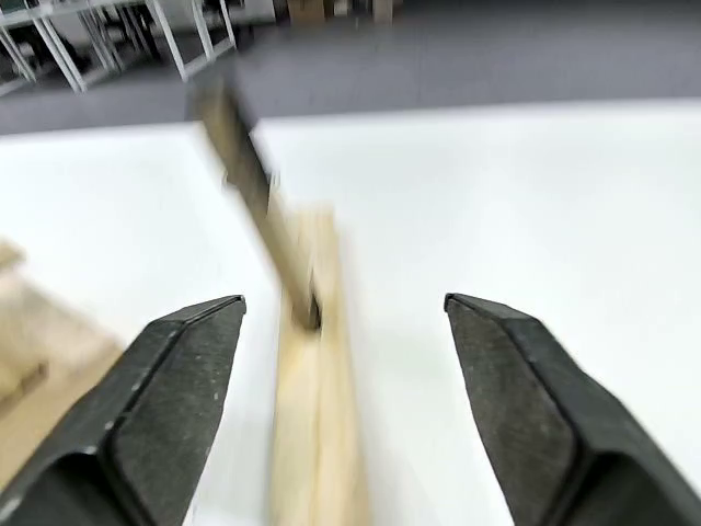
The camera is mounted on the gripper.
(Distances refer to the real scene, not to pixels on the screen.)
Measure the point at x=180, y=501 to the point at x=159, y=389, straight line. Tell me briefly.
Around 24 millimeters.

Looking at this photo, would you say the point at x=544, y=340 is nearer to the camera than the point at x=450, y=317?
Yes

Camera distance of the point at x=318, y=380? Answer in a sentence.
It's about 158 millimeters away.

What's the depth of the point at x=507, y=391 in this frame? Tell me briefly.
Around 66 millimeters.

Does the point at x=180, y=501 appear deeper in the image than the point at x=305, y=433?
No

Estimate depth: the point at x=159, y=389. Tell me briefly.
59 millimeters.

